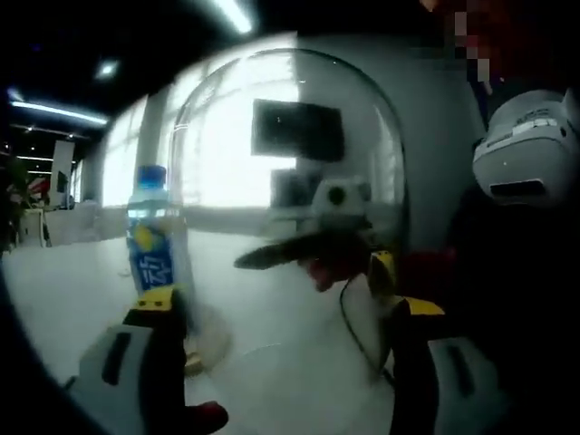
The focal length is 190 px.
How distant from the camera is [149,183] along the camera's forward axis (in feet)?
0.550

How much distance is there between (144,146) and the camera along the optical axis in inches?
83.23

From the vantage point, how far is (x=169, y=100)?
6.516 ft

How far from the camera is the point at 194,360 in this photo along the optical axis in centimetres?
14.2

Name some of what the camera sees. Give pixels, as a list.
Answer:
- clear dome (290, 181)

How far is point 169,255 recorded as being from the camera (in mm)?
172

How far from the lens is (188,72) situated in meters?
1.893

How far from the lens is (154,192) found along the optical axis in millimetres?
169

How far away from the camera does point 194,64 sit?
6.131ft
